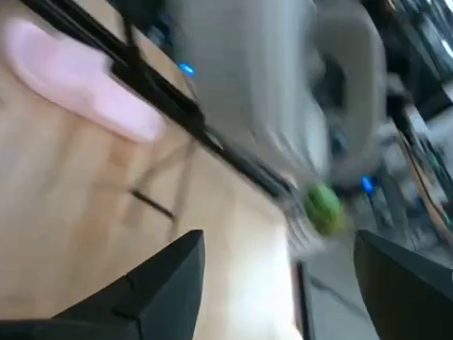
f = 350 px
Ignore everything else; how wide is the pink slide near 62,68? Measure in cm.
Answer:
10 cm.
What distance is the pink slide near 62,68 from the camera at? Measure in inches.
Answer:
19 in.
